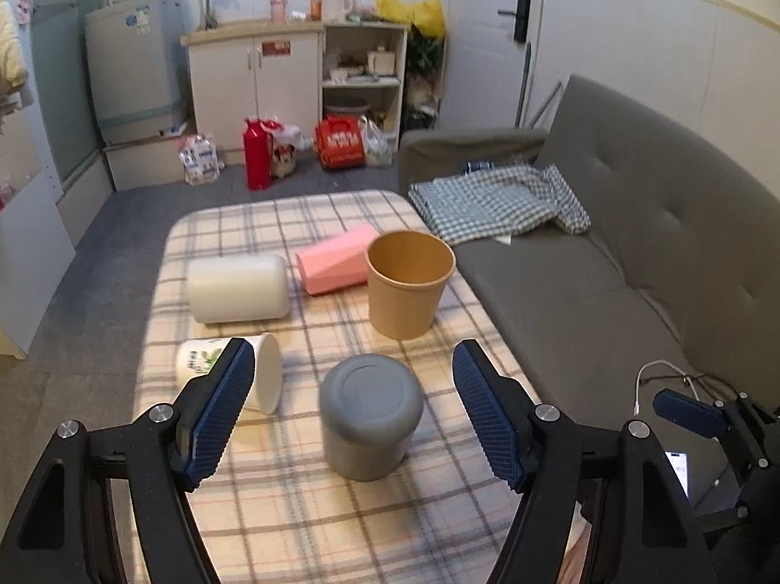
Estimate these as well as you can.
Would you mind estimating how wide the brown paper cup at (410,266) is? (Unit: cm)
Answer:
7.4 cm
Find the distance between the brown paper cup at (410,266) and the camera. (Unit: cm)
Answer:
38.7 cm
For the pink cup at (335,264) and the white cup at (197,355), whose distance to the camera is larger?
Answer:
The pink cup
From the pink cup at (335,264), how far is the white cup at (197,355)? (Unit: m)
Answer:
0.181 m
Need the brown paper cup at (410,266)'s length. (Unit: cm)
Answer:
11.5 cm
